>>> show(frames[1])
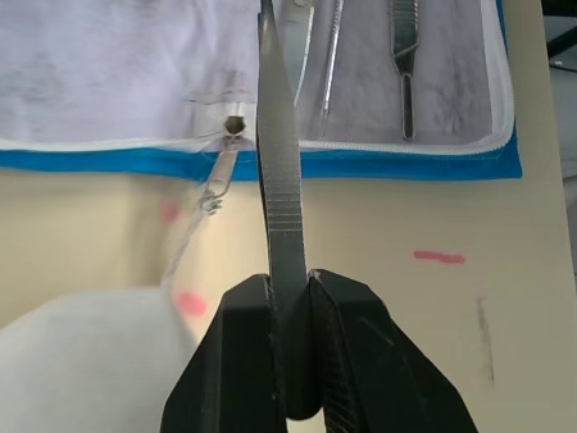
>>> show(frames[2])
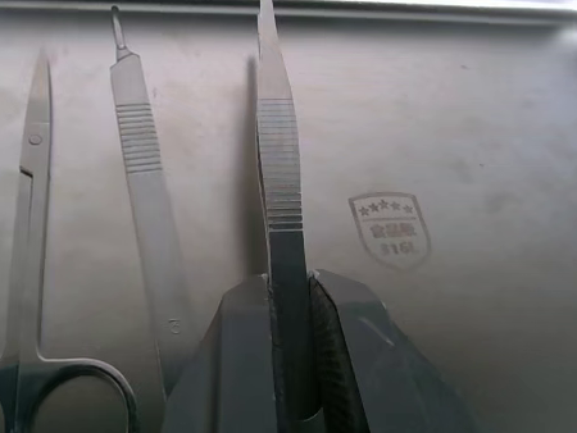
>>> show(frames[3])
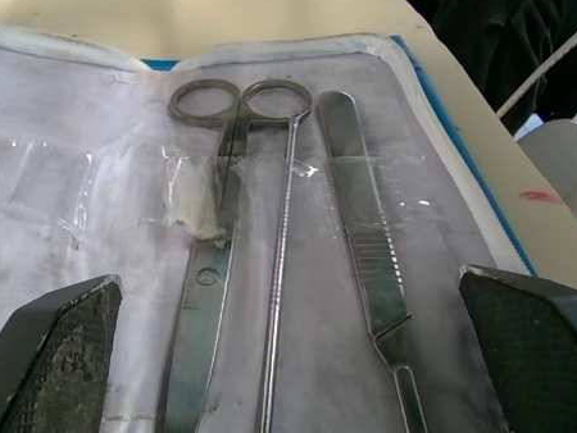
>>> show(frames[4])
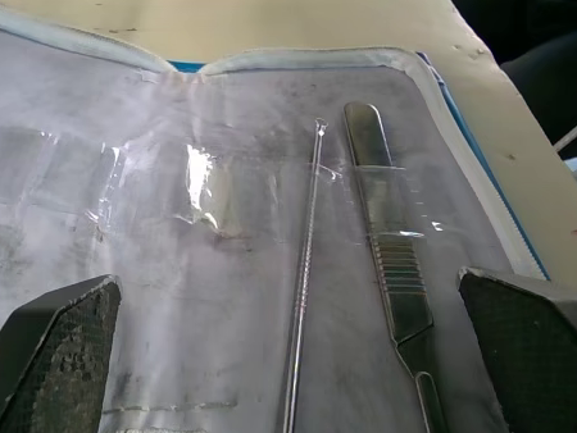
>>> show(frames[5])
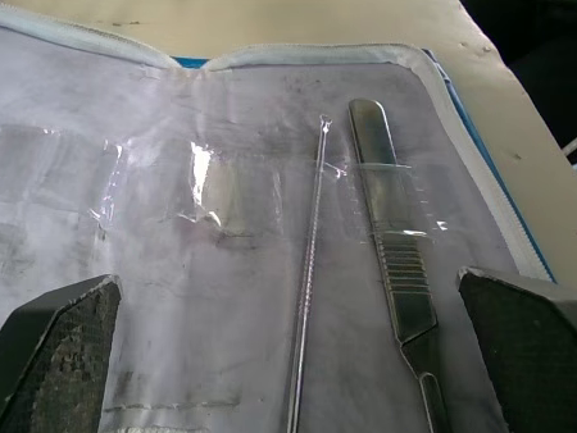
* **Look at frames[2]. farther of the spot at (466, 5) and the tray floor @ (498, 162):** spot at (466, 5)
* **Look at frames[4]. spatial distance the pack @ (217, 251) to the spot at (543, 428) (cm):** 6.9
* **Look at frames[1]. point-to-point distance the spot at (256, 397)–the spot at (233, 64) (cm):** 12.6
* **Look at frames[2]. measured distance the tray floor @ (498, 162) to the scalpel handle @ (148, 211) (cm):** 10.0
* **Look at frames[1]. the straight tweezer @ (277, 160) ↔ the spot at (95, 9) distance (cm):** 9.7
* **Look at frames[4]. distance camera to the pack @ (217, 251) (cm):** 11.4
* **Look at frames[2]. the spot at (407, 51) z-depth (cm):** 16.8
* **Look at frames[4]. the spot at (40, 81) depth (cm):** 15.9
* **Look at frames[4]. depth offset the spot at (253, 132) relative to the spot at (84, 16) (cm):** -8.2
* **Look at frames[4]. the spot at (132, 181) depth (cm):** 12.9
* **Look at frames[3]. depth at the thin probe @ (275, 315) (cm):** 10.2
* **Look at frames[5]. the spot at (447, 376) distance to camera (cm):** 9.4
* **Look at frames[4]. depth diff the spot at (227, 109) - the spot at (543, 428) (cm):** 8.4
